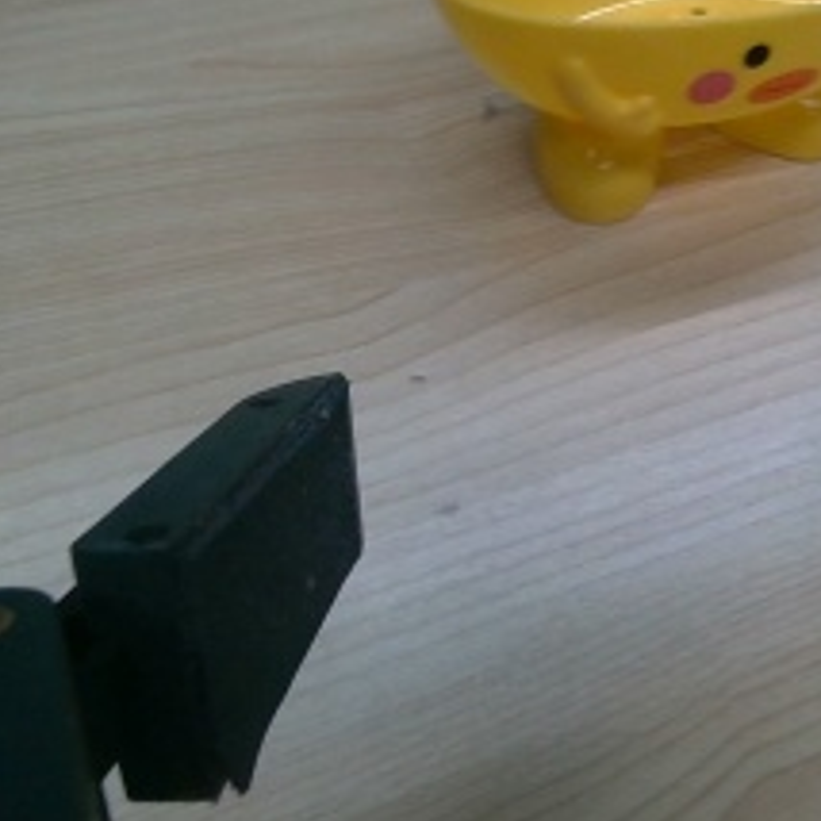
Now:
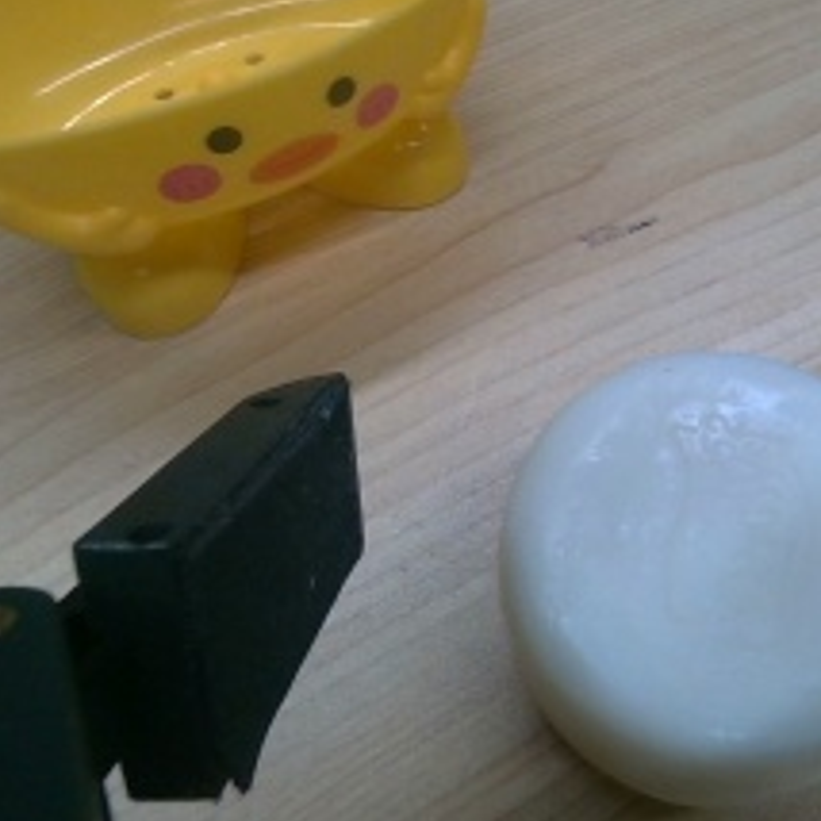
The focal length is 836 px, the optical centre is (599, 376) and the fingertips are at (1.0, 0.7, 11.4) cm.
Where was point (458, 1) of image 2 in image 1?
out of view
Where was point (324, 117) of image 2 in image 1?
out of view
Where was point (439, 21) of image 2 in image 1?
out of view
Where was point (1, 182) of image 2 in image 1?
[587, 55]
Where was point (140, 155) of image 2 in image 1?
[695, 54]
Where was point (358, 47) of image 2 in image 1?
out of view
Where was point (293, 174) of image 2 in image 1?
[771, 100]
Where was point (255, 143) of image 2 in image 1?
[771, 65]
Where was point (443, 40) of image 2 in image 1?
out of view
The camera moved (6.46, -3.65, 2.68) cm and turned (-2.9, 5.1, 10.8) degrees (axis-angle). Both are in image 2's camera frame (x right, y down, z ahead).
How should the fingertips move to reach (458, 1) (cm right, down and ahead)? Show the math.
Same point in image 1: out of view, so can't triangulate
Depth ≈ 15.3 cm
Right of the camera = (x - centre x) × depth / focal length = (458 - 599) × 15.3 / 836 = -2.6 cm
Down from the camera = (y - centre y) × depth / focal length = (1 - 376) × 15.3 / 836 = -6.9 cm
Offset = (right, down, depth) - fingertips = (-2.6, -6.9, 15.3) - (1.0, 0.7, 11.4) = (-3.6, -7.6, 3.9) cm
Would the fingertips close on that exact spot? no
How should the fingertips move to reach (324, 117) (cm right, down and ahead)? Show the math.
Same point in image 1: out of view, so can't triangulate
Depth ≈ 14.4 cm
Right of the camera = (x - centre x) × depth / focal length = (324 - 599) × 14.4 / 836 = -4.7 cm
Down from the camera = (y - centre y) × depth / focal length = (117 - 376) × 14.4 / 836 = -4.5 cm
Offset = (right, down, depth) - fingertips = (-4.7, -4.5, 14.4) - (1.0, 0.7, 11.4) = (-5.7, -5.2, 3.0) cm
Would the fingertips close on that exact spot? no
